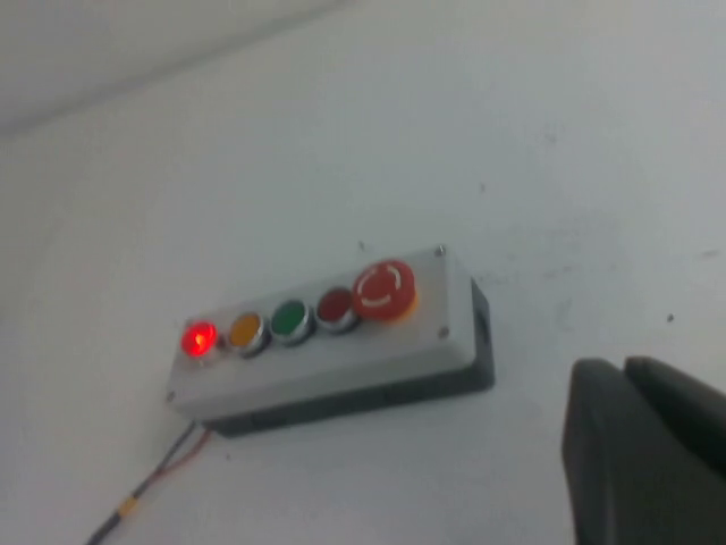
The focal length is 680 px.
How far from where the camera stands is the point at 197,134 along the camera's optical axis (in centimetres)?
79.3

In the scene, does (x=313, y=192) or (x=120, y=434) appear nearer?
(x=120, y=434)

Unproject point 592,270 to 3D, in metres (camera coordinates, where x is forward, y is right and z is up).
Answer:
(0.424, 0.147, 0.006)

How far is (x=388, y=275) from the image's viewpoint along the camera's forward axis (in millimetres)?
387

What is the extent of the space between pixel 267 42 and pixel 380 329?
560 millimetres

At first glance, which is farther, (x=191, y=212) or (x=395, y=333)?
(x=191, y=212)

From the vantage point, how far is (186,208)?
709 mm

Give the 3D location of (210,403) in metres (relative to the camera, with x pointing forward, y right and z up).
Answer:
(0.440, -0.092, -0.079)

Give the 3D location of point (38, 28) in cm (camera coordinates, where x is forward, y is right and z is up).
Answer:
(86.9, -39.7, 31.7)

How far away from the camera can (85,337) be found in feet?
2.181

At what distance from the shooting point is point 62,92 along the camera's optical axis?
0.948 metres

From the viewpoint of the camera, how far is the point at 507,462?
1.248 feet

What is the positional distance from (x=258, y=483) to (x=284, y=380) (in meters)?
0.092

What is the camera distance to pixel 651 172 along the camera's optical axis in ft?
1.456

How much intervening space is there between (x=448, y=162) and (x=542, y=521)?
293 millimetres

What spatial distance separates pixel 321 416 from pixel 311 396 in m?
0.032

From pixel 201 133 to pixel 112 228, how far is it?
14.7 cm

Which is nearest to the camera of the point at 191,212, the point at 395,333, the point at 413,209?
the point at 395,333

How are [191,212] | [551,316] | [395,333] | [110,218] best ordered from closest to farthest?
[395,333], [551,316], [191,212], [110,218]

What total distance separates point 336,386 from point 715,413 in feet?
1.107

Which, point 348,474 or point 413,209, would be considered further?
point 413,209

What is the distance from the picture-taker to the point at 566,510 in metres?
0.351

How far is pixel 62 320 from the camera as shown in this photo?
0.705 m
